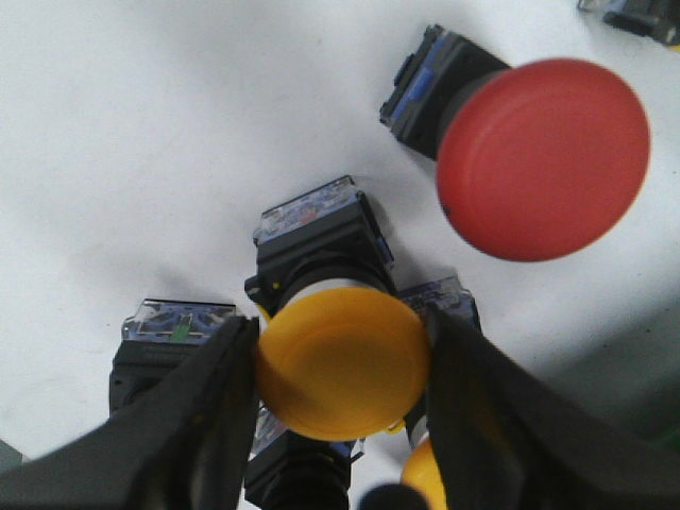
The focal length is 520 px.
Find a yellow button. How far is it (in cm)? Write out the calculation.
Pixel: (343, 355)
Edge pixels: (256, 378), (429, 349)
Apparent size = √((429 − 256)² + (378 − 349)²) = 175 px
Real size ≈ 3.8 cm
Distance = focal length × real size ÷ apparent size = 520 × 3.8 ÷ 175 = 11.3 cm
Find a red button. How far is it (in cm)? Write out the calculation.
Pixel: (544, 153)
Edge pixels: (476, 92), (611, 227)
Apparent size = √((611 − 476)² + (227 − 92)²) = 191 px
Real size ≈ 3.7 cm
Distance = focal length × real size ÷ apparent size = 520 × 3.7 ÷ 191 = 10.1 cm
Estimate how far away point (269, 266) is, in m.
0.144
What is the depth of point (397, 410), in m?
0.113
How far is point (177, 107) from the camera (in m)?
0.160
